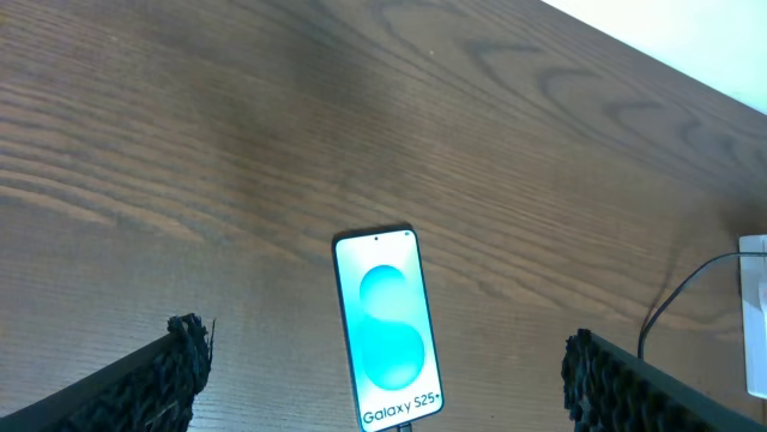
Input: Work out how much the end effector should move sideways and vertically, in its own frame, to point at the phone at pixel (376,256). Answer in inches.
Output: left: 0.3 inches, then down: 4.0 inches
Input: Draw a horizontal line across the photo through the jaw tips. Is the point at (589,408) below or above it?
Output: below
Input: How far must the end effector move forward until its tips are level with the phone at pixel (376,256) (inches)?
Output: 8.2 inches
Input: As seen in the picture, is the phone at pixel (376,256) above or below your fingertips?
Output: above
